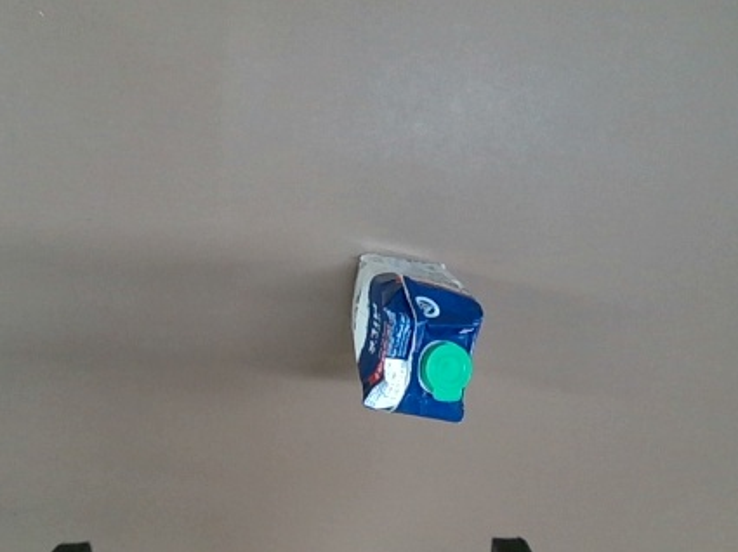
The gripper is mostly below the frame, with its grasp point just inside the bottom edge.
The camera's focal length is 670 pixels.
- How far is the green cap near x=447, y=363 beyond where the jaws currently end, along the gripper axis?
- 0.249m
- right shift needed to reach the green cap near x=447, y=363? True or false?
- True
